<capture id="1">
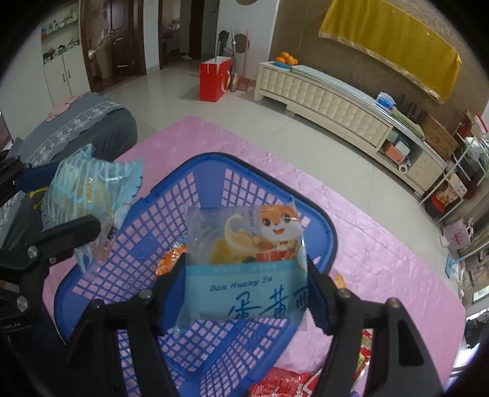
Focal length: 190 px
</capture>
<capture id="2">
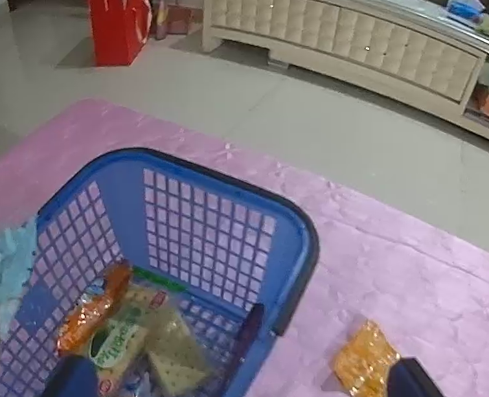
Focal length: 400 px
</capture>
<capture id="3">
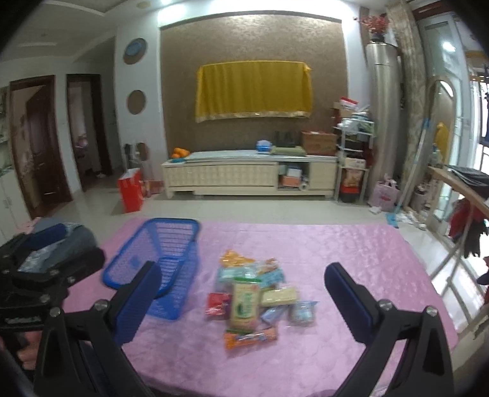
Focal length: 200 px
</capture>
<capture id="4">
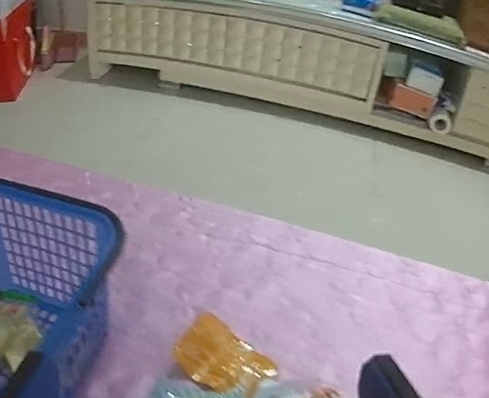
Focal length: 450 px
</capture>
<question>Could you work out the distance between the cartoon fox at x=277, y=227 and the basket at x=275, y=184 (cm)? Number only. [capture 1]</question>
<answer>8.7</answer>
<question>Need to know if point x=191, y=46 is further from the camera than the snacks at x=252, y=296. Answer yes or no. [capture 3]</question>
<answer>yes</answer>
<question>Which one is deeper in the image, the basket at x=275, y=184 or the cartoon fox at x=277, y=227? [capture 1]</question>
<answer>basket</answer>
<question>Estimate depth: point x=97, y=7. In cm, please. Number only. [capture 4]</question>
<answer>159.2</answer>
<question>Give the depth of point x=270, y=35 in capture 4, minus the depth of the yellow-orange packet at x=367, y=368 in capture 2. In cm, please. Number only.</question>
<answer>122.2</answer>
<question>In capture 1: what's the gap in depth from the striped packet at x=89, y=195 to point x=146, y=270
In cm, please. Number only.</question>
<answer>12.6</answer>
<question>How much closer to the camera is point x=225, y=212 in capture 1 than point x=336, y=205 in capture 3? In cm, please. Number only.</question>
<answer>157.4</answer>
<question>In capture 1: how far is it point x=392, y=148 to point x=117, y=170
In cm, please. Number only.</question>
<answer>157.8</answer>
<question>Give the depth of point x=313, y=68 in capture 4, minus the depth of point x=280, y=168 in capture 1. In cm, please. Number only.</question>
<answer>117.5</answer>
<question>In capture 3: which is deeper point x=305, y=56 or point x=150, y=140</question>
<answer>point x=150, y=140</answer>
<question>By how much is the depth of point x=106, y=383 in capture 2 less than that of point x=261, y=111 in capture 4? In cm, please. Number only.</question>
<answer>141.6</answer>
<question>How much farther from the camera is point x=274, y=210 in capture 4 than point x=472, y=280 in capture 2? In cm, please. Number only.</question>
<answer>87.8</answer>
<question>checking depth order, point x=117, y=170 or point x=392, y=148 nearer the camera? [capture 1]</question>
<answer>point x=117, y=170</answer>
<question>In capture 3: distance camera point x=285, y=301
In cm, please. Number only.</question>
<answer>37.0</answer>
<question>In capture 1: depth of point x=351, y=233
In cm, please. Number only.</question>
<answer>31.4</answer>
